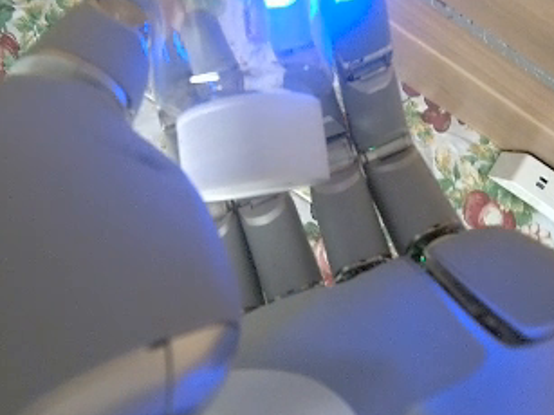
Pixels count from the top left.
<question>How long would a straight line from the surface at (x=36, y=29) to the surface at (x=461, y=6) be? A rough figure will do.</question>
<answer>~60 centimetres</answer>
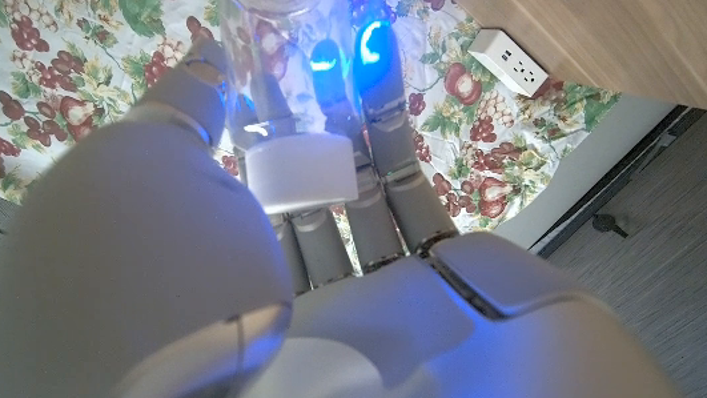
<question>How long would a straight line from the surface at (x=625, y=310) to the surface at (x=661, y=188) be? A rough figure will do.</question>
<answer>~58 centimetres</answer>
